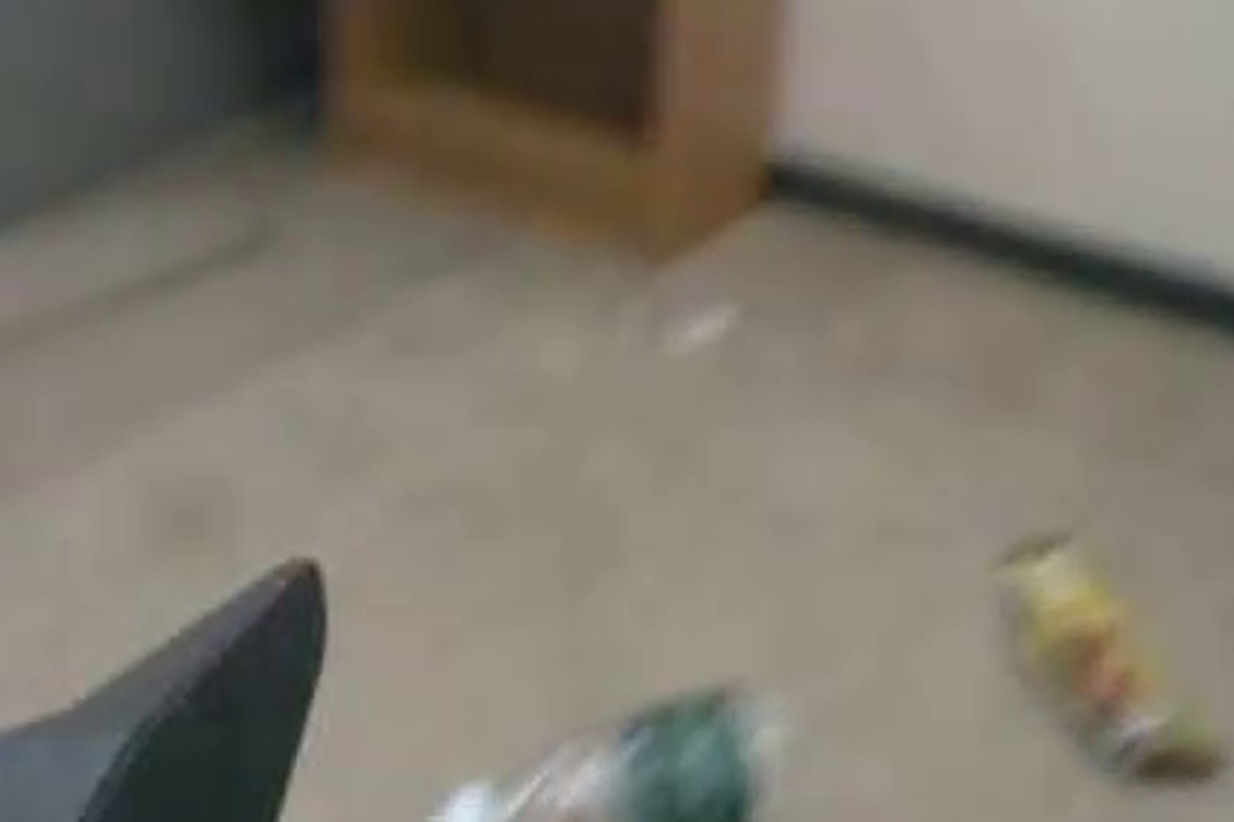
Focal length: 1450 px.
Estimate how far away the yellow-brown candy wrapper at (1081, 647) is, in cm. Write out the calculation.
True size ≈ 18.9 cm
Opposite edges: (1014, 550), (1174, 782)
Size in the image = sqrt((1174 - 1014)^2 + (782 - 550)^2) = 282 px
Depth = focal length * true size / size in the image = 1450 * 18.9 / 282 = 97.2 cm
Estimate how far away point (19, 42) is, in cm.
125.7
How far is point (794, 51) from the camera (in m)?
1.732
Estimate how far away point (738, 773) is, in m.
0.690
